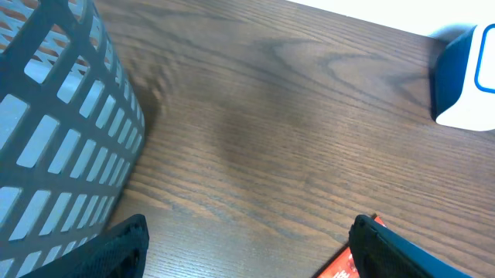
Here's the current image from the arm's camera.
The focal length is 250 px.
Left or right of the gripper: the white barcode scanner? -> Hmm, right.
what's the forward distance to the white barcode scanner from the fingertips along the gripper's axis
Use inches. Roughly is fine. -> 10 inches from the fingertips.
